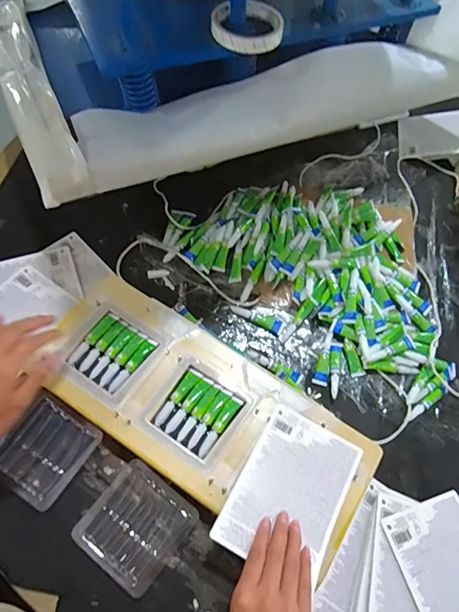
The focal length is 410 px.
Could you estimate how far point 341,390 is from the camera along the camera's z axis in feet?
1.809

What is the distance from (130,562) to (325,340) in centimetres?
36.3

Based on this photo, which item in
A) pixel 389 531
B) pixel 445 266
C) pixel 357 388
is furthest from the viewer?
pixel 445 266

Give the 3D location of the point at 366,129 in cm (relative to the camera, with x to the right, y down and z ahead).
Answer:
(26.4, -33.8, 79.0)

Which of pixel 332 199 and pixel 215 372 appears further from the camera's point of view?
pixel 332 199

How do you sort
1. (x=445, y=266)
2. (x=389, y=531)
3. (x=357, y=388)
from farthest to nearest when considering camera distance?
1. (x=445, y=266)
2. (x=357, y=388)
3. (x=389, y=531)

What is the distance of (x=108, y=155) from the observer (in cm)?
51.9

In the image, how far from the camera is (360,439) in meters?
0.485

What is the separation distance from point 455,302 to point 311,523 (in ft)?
1.324

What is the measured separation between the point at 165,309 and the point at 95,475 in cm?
22.1

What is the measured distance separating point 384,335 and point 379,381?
6.6 centimetres

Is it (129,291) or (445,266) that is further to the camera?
(445,266)

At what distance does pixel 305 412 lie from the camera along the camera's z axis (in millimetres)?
501

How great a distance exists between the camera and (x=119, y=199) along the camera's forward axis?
688 mm

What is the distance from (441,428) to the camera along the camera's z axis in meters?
0.533

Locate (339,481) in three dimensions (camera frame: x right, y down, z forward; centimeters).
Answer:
(12.6, 20.0, 46.0)

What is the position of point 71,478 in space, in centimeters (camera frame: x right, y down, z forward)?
(-18.4, 20.2, 48.3)

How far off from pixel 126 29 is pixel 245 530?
567mm

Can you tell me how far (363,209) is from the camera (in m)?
0.671

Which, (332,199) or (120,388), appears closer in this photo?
(120,388)

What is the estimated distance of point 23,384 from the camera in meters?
0.426

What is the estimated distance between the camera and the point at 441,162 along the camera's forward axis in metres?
0.760

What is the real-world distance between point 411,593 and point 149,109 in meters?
0.656
